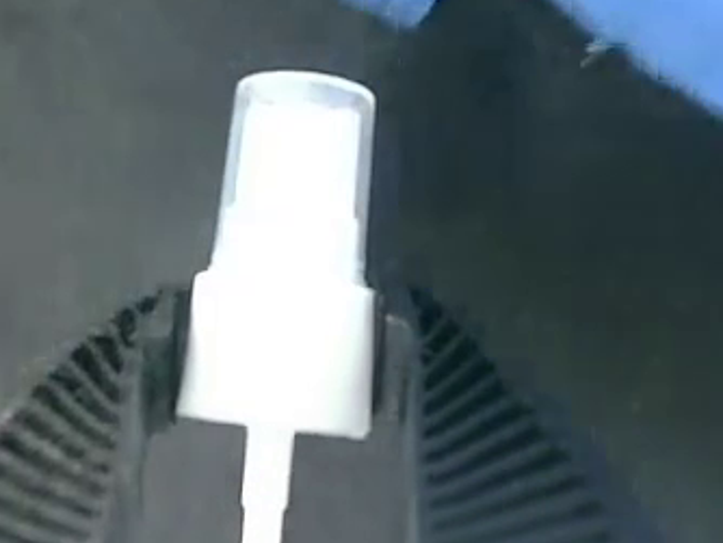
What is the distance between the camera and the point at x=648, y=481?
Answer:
Looks like 14.1cm.
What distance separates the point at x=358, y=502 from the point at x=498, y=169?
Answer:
About 5.2cm, straight-line.
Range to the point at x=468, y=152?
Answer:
Its depth is about 13.8cm.
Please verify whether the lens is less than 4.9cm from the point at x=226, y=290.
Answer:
No.
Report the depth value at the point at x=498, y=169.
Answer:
Around 13.7cm.
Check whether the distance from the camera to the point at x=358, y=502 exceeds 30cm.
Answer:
No.
